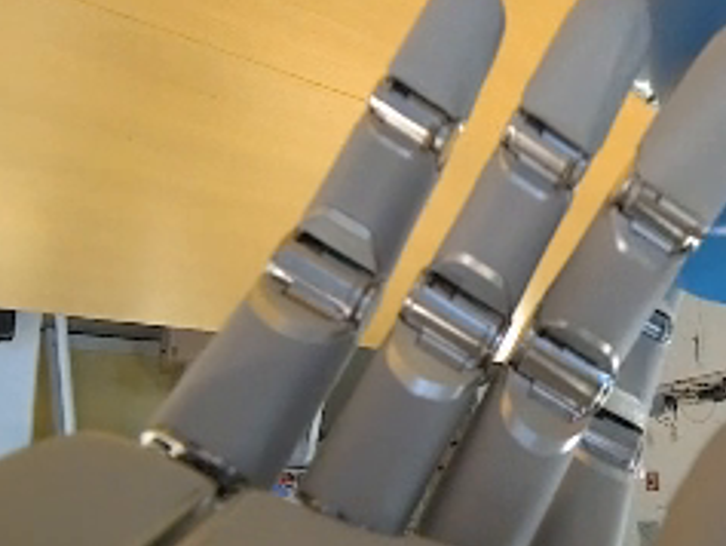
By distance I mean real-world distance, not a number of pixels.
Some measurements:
1. Measure the straight-line distance from the point at <151, 170> to the point at <35, 105>.
The point at <151, 170> and the point at <35, 105> sit about 0.149 meters from each other.
2. I'd like the distance from the camera to the point at <87, 115>.
The z-distance from the camera to the point at <87, 115> is 0.870 meters.
3. Tell me the distance from the viewpoint to the point at <35, 105>.
The point at <35, 105> is at a depth of 0.864 meters.
4. depth from camera for the point at <176, 191>
The point at <176, 191> sits 1.045 meters from the camera.
5. how far away is the point at <222, 96> from the camera in this shot
Measured from the camera, the point at <222, 96> is 0.808 meters away.
6. please estimate depth for the point at <121, 173>
The point at <121, 173> lies at roughly 1.001 meters from the camera.
7. How far does the point at <87, 115> sit from the point at <222, 96>?
The point at <222, 96> and the point at <87, 115> are 0.156 meters apart.
8. Looking at this photo, what's the depth of the point at <13, 124>?
The depth of the point at <13, 124> is 0.903 meters.
